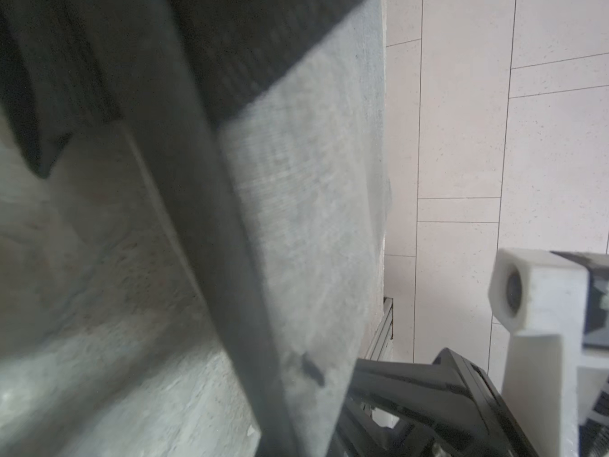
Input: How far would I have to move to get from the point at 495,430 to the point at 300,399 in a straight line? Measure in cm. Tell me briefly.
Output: About 11.5 cm apart.
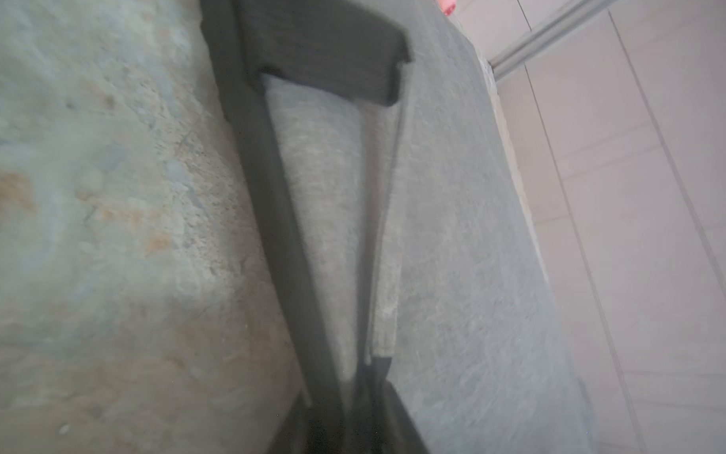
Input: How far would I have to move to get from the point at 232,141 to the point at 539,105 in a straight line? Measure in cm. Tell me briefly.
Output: About 60.0 cm apart.
